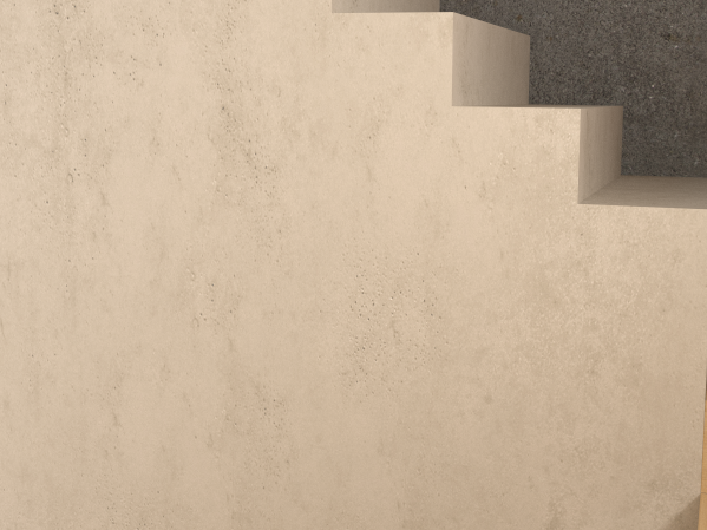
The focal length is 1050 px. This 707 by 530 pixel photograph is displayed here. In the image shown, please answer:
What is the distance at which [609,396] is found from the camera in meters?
1.99

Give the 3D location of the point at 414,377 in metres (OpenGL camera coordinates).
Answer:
(0.13, -0.23, -2.13)

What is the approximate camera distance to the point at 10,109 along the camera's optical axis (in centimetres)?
236

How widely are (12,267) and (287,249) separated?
68cm

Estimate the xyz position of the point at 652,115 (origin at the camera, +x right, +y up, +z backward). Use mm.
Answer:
(771, 387, -2648)

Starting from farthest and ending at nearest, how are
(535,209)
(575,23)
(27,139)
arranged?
1. (575,23)
2. (27,139)
3. (535,209)

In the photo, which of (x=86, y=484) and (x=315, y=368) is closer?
(x=315, y=368)

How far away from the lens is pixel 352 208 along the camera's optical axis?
2.12 metres

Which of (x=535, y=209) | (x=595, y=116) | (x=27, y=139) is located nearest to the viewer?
(x=535, y=209)

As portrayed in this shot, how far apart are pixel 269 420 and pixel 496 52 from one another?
96cm

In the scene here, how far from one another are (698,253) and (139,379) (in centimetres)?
122

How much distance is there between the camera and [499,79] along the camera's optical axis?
94.8 inches

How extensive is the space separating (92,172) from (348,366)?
0.71m

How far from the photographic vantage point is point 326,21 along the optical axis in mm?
2077

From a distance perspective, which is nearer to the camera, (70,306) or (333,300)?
(333,300)

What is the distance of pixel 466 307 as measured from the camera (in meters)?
2.06

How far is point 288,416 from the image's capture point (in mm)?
2237

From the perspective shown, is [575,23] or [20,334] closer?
[20,334]

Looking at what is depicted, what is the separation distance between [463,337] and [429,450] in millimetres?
250

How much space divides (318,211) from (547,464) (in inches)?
26.8

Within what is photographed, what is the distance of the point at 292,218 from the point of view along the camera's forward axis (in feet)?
7.11

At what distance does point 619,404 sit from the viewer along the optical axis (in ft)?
6.52

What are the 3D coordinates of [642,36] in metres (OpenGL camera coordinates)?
(0.74, 0.59, -2.63)
